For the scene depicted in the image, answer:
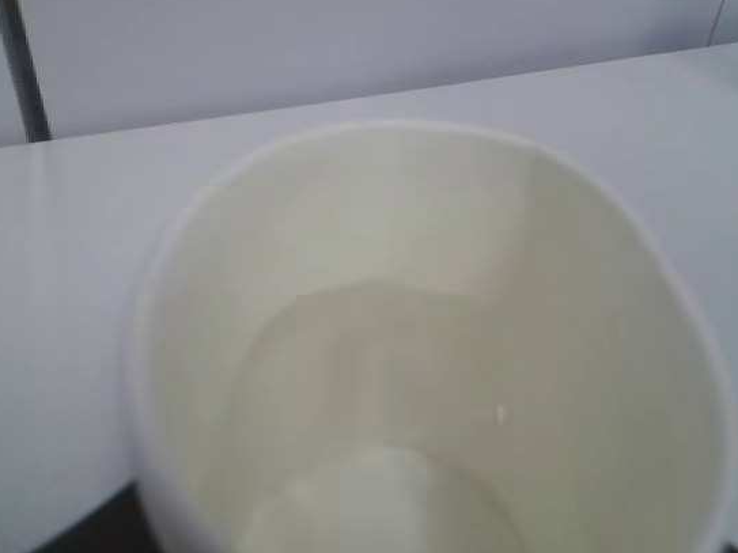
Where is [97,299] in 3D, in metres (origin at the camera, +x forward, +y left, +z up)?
(0.195, 0.078, -0.007)

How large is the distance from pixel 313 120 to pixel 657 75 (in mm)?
198

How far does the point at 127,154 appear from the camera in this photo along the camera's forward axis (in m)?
0.261

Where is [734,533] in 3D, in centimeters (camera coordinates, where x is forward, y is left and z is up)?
(14.8, -8.0, -5.6)

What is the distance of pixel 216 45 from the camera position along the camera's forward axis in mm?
281

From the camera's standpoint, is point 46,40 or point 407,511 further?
point 46,40

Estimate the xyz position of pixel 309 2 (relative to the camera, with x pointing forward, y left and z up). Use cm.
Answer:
(28.6, 2.6, 11.9)

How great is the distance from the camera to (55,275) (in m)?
0.203

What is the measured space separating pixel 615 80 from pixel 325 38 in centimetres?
15.8

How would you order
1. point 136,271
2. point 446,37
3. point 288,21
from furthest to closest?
1. point 446,37
2. point 288,21
3. point 136,271

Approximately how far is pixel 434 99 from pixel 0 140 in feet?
0.613

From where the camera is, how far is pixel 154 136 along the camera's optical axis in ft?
0.896

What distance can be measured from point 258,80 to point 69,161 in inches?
3.51

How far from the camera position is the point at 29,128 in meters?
0.269

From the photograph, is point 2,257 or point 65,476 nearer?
point 65,476

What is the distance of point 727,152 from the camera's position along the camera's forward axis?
293 millimetres

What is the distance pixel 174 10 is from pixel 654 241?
202 mm

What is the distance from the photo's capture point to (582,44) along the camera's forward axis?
37.2 cm

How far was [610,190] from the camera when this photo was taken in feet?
0.850

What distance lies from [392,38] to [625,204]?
13.9cm

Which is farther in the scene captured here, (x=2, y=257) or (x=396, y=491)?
(x=2, y=257)

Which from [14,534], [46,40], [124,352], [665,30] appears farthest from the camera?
[665,30]

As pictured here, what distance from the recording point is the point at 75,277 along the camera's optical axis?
0.663ft
